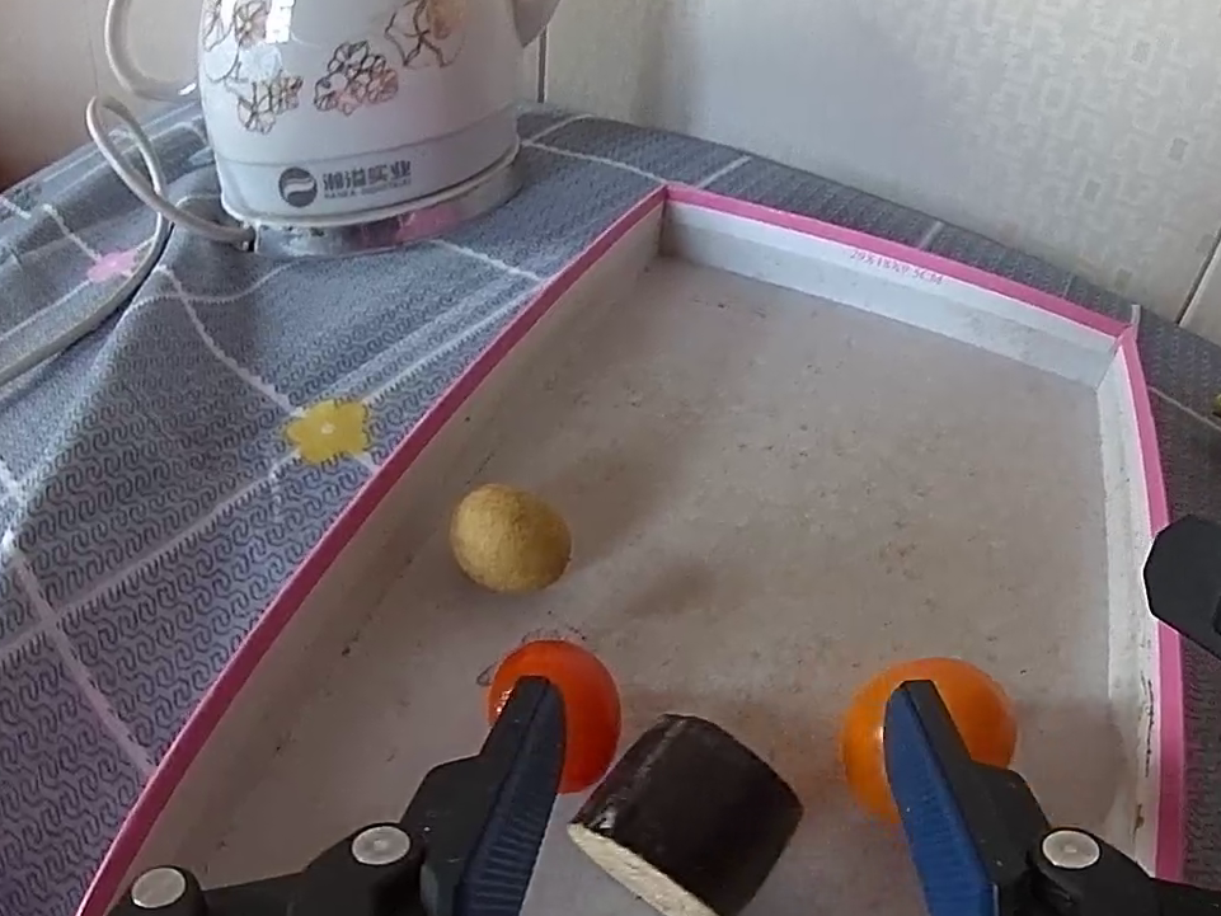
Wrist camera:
(1) Measuring how far the red tomato @ (590, 695) is from the white kettle @ (371, 13), with the tape's end hooked on the white kettle @ (371, 13), which way does the tape run across the photo: right or left?
Solution: right
(2) Which way should a virtual pan shift the view, right or left, so that the pink-rimmed box @ (823, 455) drifts toward the centre?
Solution: right
(3) Assuming grippers parked at each side edge of the image and the closer one picks things up, will the left gripper pick up the pink-rimmed box @ (823, 455)?
Solution: no
(4) If the screen darkens row by row starting at the top, which of the white kettle @ (371, 13) or the yellow fruit @ (512, 541) goes dark first?
Solution: the white kettle
(5) Cropping steadily from the right border, which object starts losing pixels first: the red tomato @ (590, 695) or the white kettle @ (371, 13)?
Solution: the red tomato
